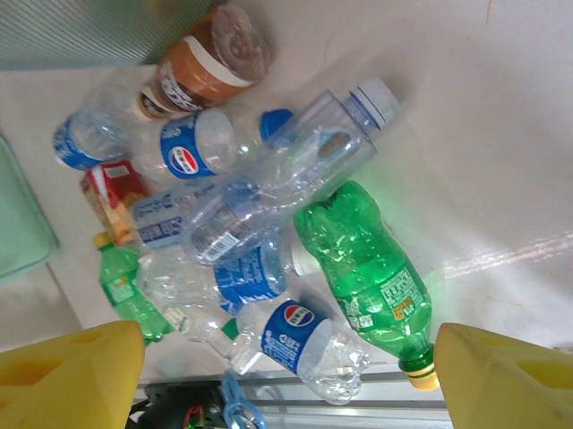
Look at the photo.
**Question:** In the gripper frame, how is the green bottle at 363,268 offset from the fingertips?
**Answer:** Right by 50 millimeters, down by 67 millimeters, forward by 127 millimeters

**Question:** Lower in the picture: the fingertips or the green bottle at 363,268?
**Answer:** The fingertips

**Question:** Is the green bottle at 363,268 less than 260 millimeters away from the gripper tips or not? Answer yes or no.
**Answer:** Yes

